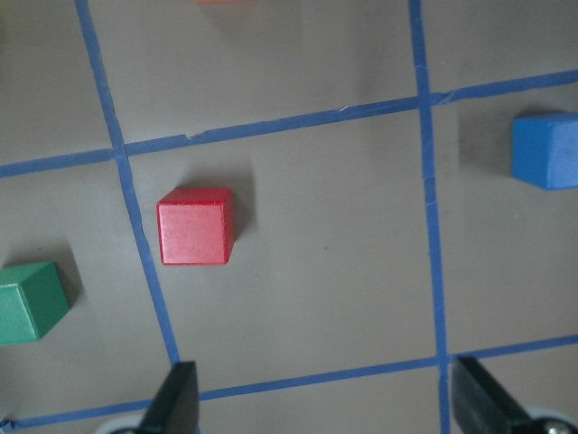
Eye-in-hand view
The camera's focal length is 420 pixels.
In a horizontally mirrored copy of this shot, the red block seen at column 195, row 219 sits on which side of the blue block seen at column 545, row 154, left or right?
right

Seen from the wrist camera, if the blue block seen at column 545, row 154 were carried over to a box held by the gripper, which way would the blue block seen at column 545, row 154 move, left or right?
left

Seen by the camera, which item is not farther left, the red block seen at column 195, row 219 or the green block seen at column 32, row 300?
the red block

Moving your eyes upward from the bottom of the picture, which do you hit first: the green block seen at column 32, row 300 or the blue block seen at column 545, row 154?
the green block

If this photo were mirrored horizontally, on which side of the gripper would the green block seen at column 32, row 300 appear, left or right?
right

